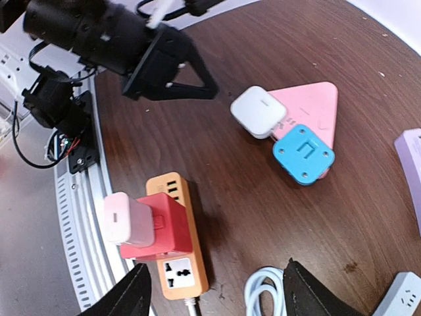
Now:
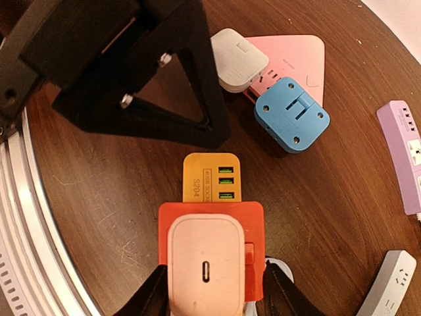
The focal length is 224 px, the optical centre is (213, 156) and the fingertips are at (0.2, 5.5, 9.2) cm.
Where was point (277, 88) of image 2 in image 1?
[291, 134]
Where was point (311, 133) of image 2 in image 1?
[317, 169]
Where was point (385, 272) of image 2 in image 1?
[392, 292]
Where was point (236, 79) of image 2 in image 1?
[260, 129]
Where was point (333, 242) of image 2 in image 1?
[341, 260]
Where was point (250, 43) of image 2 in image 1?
[272, 97]
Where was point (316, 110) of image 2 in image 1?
[322, 150]
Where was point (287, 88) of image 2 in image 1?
[299, 133]
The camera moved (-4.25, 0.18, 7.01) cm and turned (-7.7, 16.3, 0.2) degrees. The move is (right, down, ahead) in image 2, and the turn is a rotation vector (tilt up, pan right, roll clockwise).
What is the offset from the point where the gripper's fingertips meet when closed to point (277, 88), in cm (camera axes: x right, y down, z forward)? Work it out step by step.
Match in image 1: (291, 134)
Lens distortion: small
Corrected for the turn = (291, 134) rotated by (7.7, -16.3, -0.2) degrees = (225, 105)
Shift in x = 225 − 277 = -52 px
Pixels from centre = 225 − 213 = 12 px
Depth = (focal length × move right − pixels from centre × move ahead) / shift = (224 × (-4.25) − 12 × 7.01) / (-52) = (-952 − 84.12) / (-52) = -1036.12 / (-52) = 19.9 cm
Right of the camera ≈ 6.0 cm
Down from the camera ≈ -6.5 cm
From the fingertips = (right, down, depth) − fingertips = (6.0, -6.5, 19.9) − (0.2, 5.5, 9.2) = (5.8, -12.0, 10.7) cm
Is that point where the fingertips would close? no
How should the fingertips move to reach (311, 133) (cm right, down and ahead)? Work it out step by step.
Match in image 1: (317, 169)
Lens distortion: small
Corrected for the turn = (317, 169) rotated by (7.7, -16.3, -0.2) degrees = (247, 139)
Shift in x = 247 − 311 = -64 px
Pixels from centre = 247 − 213 = 34 px
Depth = (focal length × move right − pixels from centre × move ahead) / shift = (224 × (-4.25) − 34 × 7.01) / (-64) = (-952 − 238.34) / (-64) = -1190.34 / (-64) = 18.6 cm
Right of the camera ≈ 8.7 cm
Down from the camera ≈ -2.0 cm
From the fingertips = (right, down, depth) − fingertips = (8.7, -2.0, 18.6) − (0.2, 5.5, 9.2) = (8.5, -7.5, 9.4) cm
Is that point where the fingertips would close? no
